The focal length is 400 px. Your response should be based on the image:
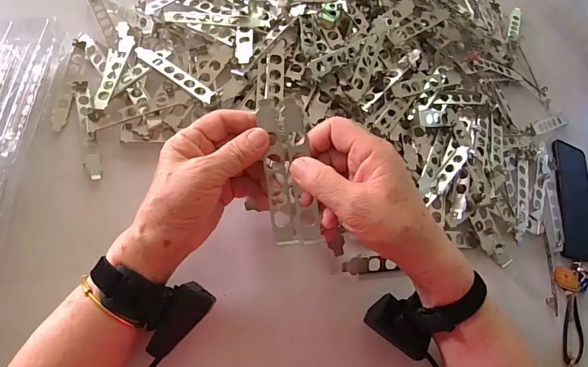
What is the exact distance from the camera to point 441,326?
0.302 meters

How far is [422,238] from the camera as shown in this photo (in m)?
0.284

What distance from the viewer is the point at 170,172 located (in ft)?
0.970

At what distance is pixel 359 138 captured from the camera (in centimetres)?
30.5

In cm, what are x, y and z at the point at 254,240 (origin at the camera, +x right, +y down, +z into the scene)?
(-3.8, 5.4, 38.0)

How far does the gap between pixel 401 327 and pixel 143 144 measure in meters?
0.314

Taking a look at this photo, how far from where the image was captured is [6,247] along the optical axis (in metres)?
0.322

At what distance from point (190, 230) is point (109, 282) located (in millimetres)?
76

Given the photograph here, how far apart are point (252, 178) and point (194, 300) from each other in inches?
4.62

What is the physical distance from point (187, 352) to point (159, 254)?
0.373 feet

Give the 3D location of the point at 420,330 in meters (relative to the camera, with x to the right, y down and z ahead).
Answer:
(0.121, 0.129, 0.334)

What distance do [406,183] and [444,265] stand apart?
0.069 metres

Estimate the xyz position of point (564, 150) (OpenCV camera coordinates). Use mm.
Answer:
(405, -53, 485)

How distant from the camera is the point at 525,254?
0.429 meters

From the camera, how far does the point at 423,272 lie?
0.955 ft

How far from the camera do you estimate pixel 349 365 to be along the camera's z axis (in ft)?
1.181

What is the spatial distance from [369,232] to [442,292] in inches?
3.22

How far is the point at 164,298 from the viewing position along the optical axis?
11.84 inches
